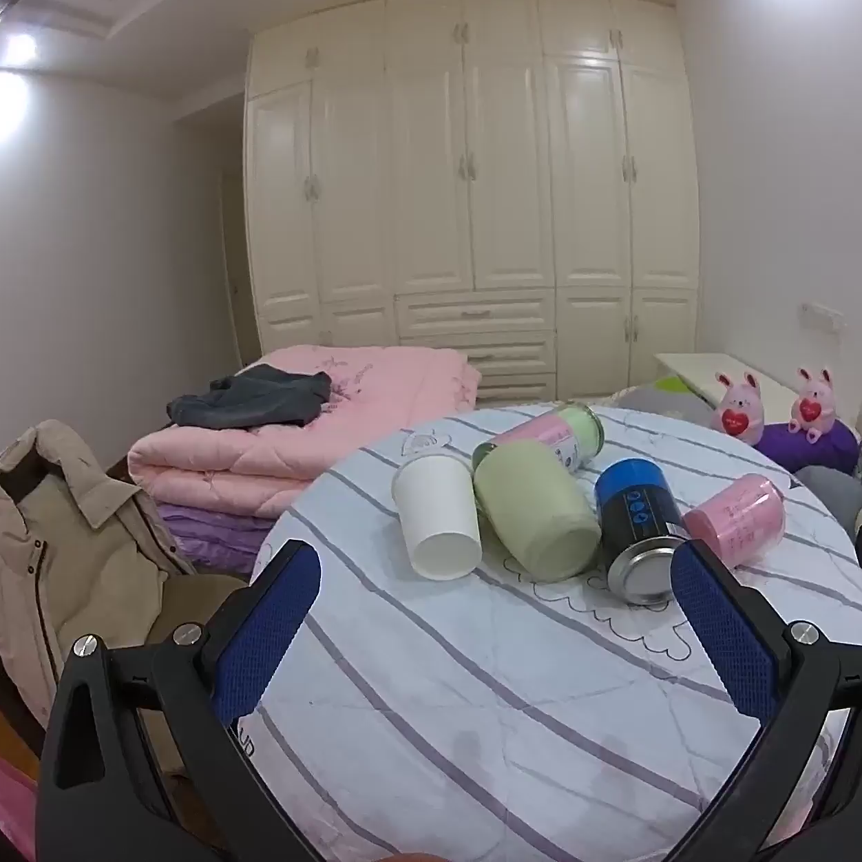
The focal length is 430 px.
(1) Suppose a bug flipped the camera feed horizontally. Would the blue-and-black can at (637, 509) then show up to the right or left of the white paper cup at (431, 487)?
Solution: Left.
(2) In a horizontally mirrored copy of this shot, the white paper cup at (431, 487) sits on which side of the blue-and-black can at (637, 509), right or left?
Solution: Right.
